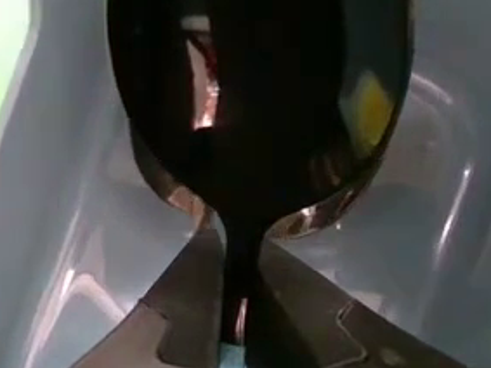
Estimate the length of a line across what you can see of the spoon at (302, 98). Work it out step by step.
Physical size ≈ 4.5 cm
Opposite edges: (122, 98), (403, 98)
Apparent size = 403 - 122 = 281 px
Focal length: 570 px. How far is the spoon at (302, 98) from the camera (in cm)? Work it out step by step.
Depth = focal length * physical size / apparent size = 570 * 4.5 / 281 = 9.1 cm
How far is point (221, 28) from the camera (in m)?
0.089
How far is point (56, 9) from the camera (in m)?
0.130
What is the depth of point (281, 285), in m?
0.081
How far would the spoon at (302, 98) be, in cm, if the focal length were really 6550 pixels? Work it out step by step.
Depth = focal length * physical size / apparent size = 6550 * 4.5 / 281 = 104.9 cm
